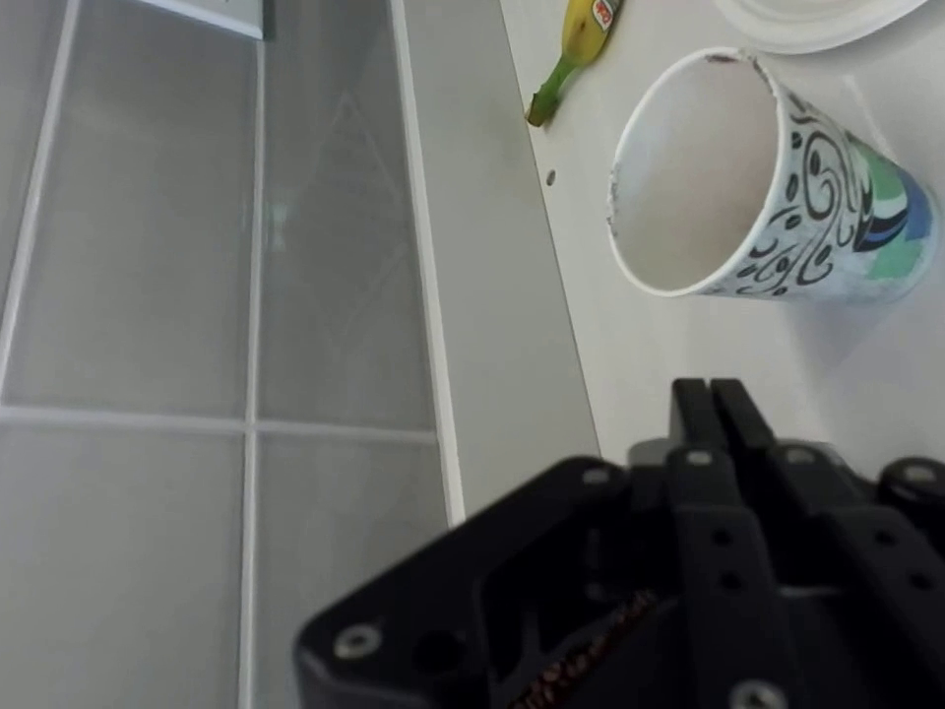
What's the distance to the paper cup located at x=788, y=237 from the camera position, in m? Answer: roughly 0.233 m
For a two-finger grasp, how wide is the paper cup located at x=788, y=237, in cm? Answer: roughly 7.4 cm
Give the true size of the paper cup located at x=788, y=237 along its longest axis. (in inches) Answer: roughly 4.6 in
